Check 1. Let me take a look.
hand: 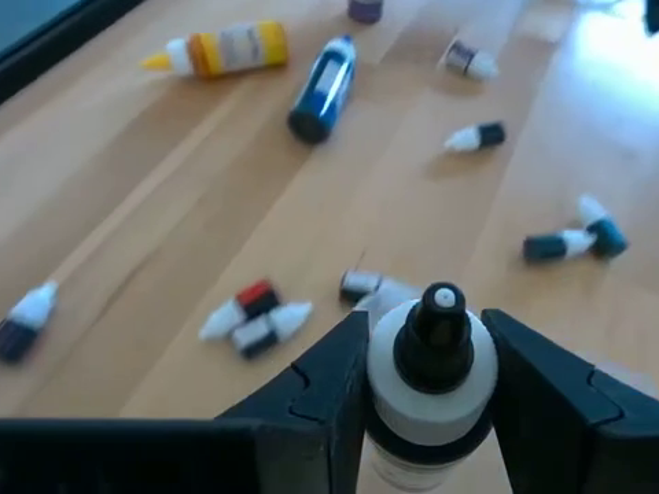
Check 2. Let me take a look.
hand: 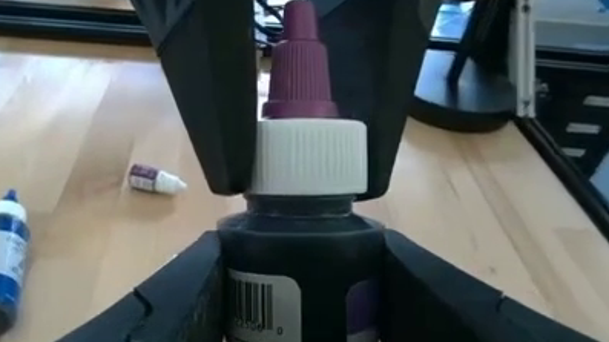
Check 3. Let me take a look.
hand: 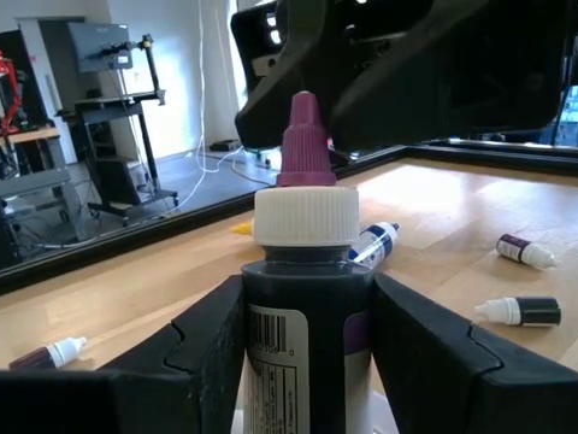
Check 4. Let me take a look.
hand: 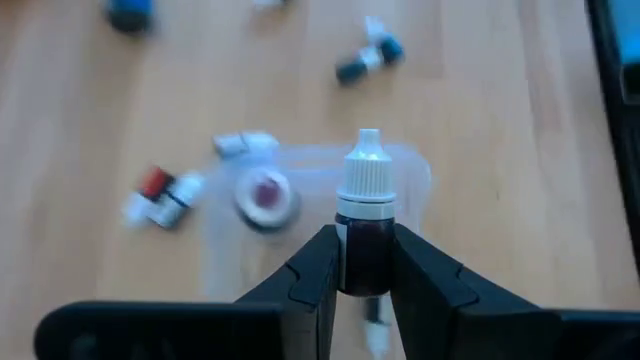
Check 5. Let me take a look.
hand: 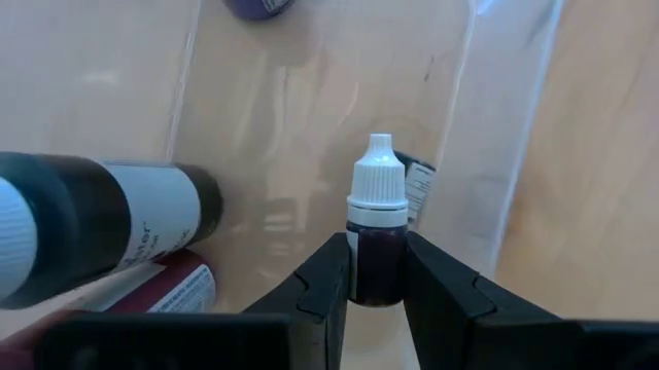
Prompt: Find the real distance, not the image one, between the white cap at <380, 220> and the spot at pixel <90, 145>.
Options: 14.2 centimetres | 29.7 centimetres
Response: 14.2 centimetres

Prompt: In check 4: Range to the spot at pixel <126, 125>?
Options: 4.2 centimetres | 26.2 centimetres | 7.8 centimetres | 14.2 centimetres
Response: 26.2 centimetres

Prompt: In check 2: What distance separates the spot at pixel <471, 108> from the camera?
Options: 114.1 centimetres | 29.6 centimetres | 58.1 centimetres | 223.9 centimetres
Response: 58.1 centimetres

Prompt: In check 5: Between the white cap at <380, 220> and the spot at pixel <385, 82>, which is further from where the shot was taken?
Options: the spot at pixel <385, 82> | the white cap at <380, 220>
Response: the spot at pixel <385, 82>

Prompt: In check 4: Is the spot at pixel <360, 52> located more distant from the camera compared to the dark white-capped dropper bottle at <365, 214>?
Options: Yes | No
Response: Yes

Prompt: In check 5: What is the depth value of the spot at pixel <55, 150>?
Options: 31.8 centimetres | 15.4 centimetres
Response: 15.4 centimetres

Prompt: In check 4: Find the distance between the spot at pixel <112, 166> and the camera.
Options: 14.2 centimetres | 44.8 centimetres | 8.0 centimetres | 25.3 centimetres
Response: 25.3 centimetres

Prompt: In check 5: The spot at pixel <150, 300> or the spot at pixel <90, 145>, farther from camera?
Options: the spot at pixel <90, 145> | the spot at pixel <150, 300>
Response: the spot at pixel <90, 145>

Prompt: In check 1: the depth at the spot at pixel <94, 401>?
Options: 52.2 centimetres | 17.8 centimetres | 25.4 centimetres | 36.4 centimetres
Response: 25.4 centimetres

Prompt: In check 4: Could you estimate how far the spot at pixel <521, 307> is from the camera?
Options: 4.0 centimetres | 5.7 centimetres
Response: 5.7 centimetres

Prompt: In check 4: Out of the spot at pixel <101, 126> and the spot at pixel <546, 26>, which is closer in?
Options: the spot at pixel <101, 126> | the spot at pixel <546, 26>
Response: the spot at pixel <101, 126>

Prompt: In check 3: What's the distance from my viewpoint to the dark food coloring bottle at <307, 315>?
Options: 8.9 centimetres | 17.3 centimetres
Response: 8.9 centimetres

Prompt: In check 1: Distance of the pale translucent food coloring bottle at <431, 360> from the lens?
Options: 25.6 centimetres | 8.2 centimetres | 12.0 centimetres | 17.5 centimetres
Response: 8.2 centimetres

